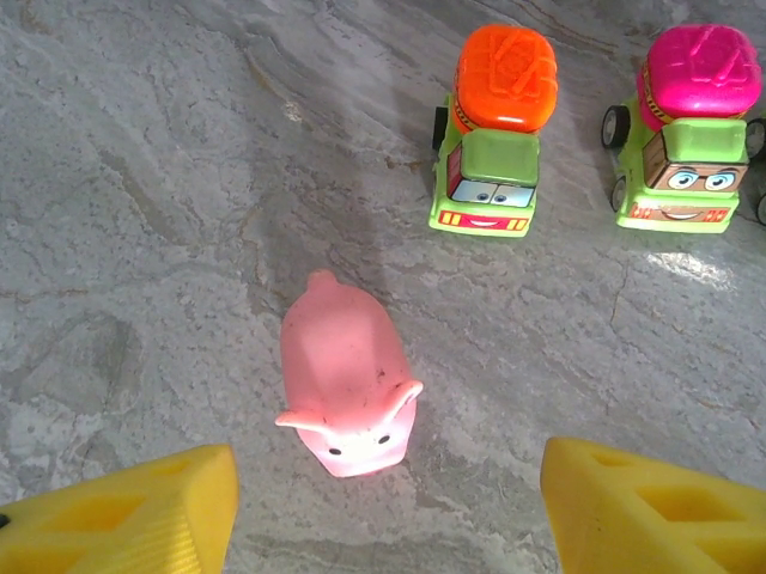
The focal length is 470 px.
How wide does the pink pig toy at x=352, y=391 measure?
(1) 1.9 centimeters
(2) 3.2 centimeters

2

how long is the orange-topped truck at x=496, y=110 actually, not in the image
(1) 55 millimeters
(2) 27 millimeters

1

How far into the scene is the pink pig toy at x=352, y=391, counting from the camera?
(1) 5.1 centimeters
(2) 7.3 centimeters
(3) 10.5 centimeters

3

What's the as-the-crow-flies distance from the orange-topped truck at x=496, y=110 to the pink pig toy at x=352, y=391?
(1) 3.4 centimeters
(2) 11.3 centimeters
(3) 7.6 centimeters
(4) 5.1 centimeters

3

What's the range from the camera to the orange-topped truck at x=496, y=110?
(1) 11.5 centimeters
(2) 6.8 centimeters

1

